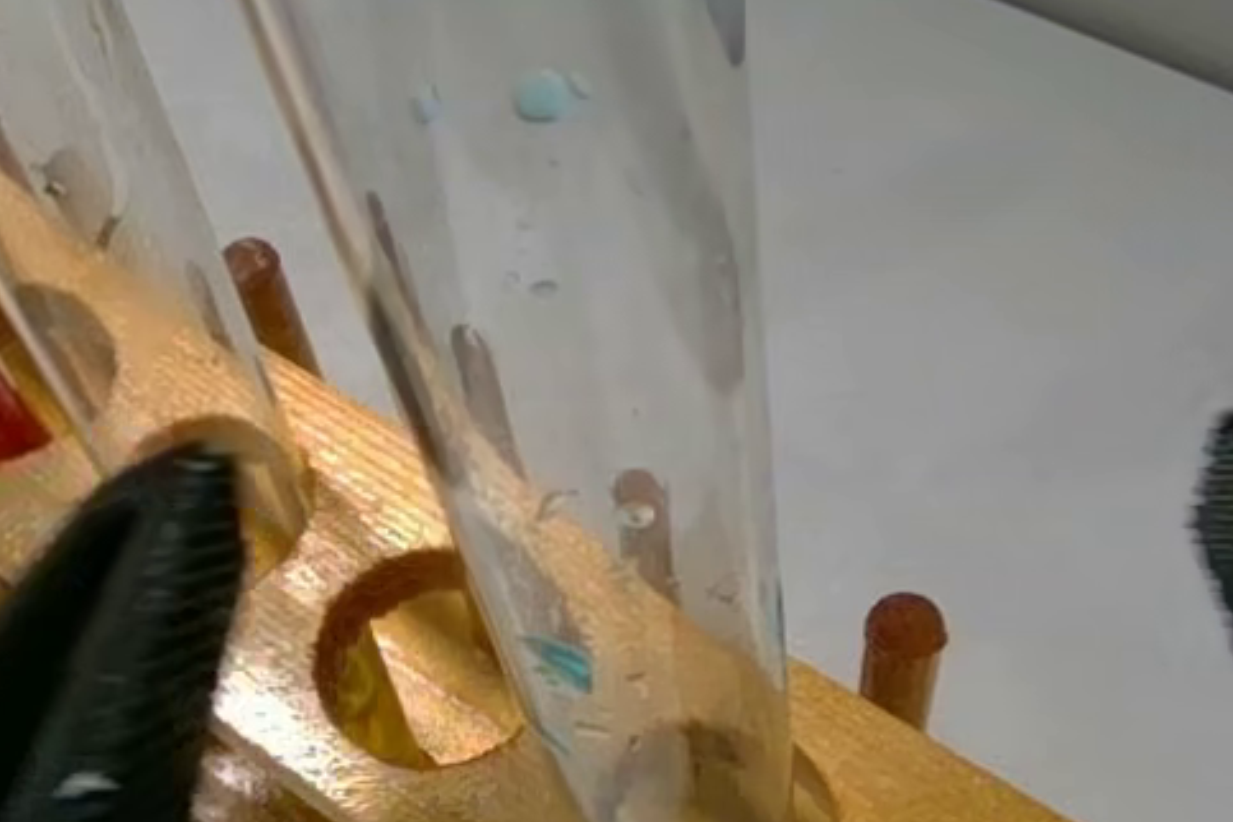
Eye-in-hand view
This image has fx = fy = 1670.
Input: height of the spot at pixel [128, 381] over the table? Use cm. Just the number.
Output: 10.9
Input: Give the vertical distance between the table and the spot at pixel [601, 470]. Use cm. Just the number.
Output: 14.7
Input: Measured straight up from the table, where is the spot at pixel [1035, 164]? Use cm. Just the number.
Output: 0.0
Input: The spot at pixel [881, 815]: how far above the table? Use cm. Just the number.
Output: 8.7
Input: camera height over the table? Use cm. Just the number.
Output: 21.6
